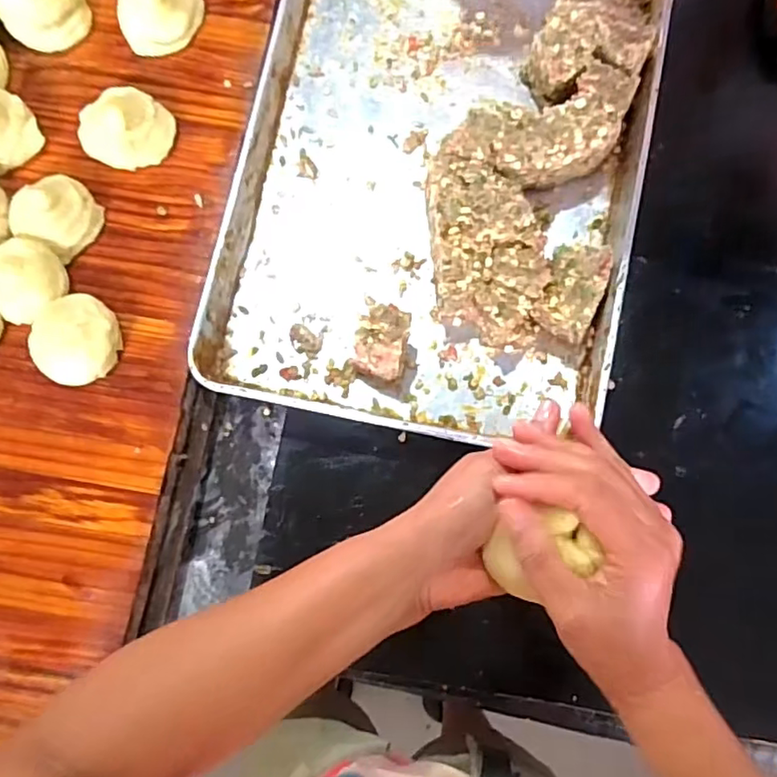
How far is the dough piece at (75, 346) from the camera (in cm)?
57.2
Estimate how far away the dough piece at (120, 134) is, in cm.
60.4
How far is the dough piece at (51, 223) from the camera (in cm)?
58.7
